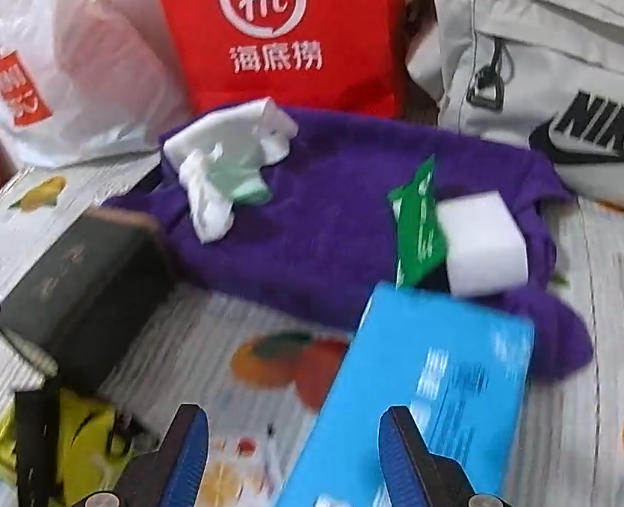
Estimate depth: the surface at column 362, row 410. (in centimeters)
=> 18.8 centimeters
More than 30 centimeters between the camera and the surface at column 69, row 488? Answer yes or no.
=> no
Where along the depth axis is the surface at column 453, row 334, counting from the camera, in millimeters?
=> 208 millimeters
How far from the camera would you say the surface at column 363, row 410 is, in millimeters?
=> 188 millimeters
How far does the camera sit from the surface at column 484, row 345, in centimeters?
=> 20.1 centimeters
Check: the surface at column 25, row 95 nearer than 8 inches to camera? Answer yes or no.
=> no
